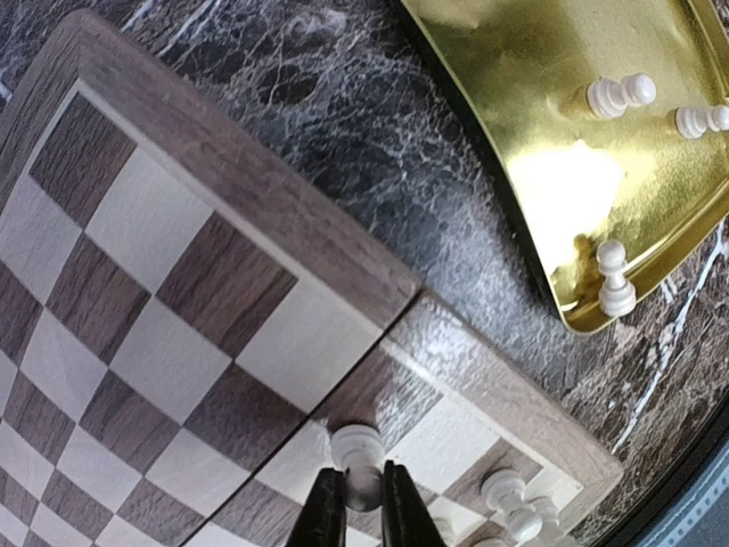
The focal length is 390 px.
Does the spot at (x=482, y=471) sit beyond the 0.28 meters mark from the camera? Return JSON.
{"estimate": false}
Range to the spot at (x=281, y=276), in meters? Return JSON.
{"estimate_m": 0.103}
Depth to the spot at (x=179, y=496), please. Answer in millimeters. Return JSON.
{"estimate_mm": 114}
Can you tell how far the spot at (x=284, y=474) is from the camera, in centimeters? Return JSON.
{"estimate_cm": 11.5}
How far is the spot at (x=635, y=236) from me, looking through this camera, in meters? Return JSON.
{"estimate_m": 0.136}
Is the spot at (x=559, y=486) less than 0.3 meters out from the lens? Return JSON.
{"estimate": true}
